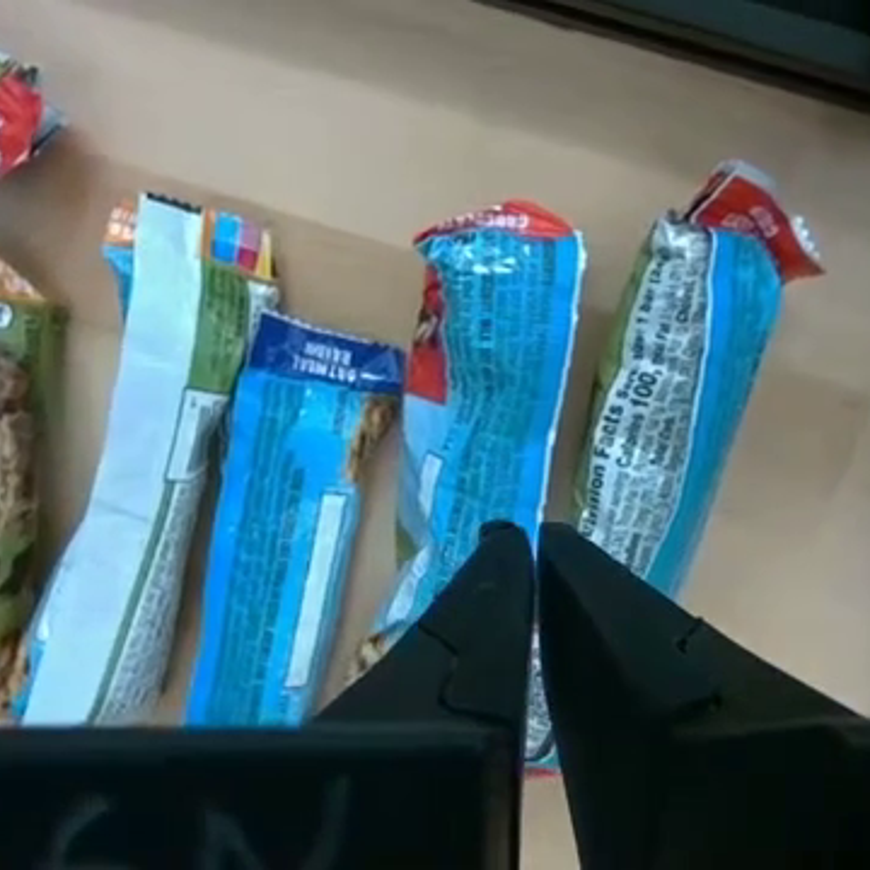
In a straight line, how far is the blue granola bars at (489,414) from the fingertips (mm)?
47
